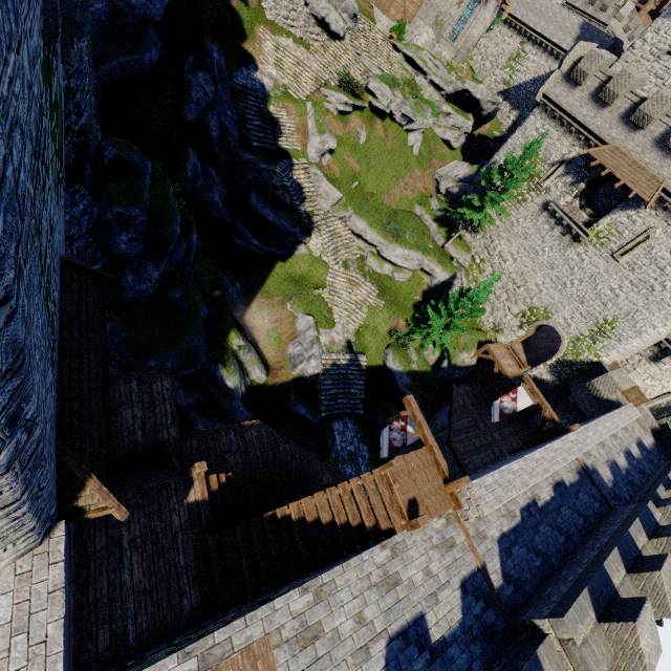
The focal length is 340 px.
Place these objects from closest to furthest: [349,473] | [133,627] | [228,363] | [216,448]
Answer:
1. [133,627]
2. [216,448]
3. [228,363]
4. [349,473]

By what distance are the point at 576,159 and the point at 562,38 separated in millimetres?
23901

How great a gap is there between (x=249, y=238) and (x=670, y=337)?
3129 cm

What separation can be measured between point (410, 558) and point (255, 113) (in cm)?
2575

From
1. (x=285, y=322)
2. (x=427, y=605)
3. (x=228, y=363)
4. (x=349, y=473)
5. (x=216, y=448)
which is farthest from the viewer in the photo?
(x=285, y=322)

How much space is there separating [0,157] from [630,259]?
30920 millimetres

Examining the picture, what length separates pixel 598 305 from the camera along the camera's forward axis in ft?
80.3

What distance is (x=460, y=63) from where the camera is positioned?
3575 cm

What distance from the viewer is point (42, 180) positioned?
3627 millimetres

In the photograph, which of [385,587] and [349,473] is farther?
[349,473]

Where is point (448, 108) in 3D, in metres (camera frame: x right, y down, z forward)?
(11.54, -23.24, 34.34)

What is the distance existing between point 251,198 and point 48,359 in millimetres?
21050

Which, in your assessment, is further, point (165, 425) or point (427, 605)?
point (165, 425)

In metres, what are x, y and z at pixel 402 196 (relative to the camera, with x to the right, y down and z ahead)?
(6.23, -13.00, 31.39)

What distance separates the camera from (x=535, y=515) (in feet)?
42.3

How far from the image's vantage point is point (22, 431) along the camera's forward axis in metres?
2.81

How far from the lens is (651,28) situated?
26.1 m

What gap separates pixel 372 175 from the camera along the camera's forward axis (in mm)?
29359

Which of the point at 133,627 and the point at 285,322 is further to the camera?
the point at 285,322

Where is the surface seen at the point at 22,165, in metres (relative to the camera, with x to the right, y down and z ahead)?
(-2.14, -1.17, 2.30)

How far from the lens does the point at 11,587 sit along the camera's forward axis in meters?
4.83

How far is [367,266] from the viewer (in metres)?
27.9

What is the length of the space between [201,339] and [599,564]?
17449 mm
